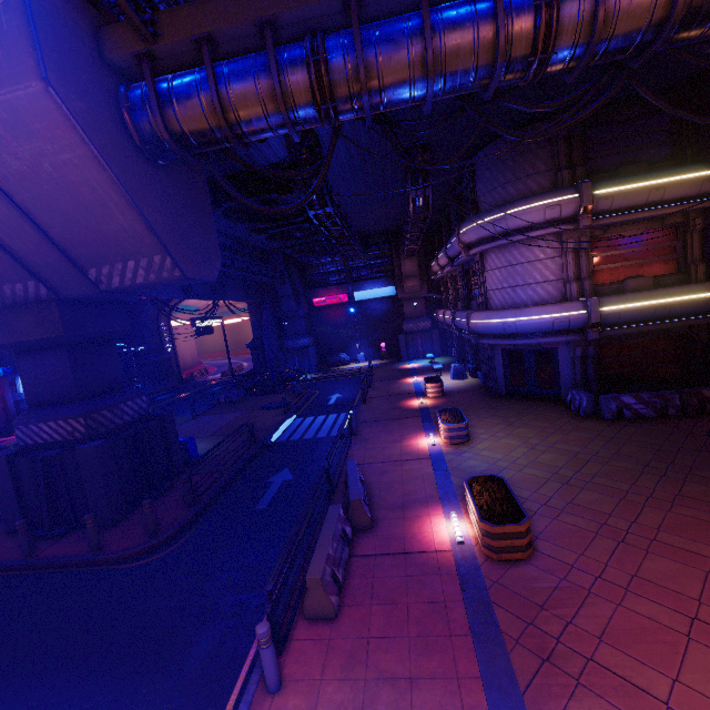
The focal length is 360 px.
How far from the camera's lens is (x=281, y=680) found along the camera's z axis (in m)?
5.66

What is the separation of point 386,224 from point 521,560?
28085mm

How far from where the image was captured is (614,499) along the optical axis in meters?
8.94

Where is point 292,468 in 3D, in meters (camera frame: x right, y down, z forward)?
(-2.52, 4.57, 14.27)

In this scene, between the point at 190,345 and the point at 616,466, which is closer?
the point at 616,466

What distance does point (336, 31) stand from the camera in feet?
28.3

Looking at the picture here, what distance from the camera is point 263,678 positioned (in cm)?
574

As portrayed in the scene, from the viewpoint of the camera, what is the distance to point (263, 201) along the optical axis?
18.4 meters

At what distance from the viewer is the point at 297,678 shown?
18.6ft

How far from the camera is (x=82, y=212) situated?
8.97m

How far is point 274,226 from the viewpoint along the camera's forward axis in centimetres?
2248

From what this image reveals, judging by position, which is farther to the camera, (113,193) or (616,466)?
(616,466)

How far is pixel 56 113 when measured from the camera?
7.28 m

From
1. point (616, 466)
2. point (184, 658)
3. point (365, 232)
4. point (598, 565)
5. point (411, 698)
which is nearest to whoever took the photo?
point (411, 698)

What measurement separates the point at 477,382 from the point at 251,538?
683 inches

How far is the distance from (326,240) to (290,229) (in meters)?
5.28

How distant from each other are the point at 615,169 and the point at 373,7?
1270 cm

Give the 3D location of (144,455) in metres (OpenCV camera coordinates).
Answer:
(-7.79, 3.72, 13.15)

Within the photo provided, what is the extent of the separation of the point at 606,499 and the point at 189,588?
1043 centimetres

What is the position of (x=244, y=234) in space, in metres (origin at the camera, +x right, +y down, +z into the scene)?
(-8.42, -9.18, 27.08)

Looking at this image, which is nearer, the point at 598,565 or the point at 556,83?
the point at 598,565

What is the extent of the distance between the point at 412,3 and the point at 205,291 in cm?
2345

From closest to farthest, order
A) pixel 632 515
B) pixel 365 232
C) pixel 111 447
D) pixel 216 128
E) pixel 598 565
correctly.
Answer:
pixel 598 565 → pixel 632 515 → pixel 216 128 → pixel 111 447 → pixel 365 232
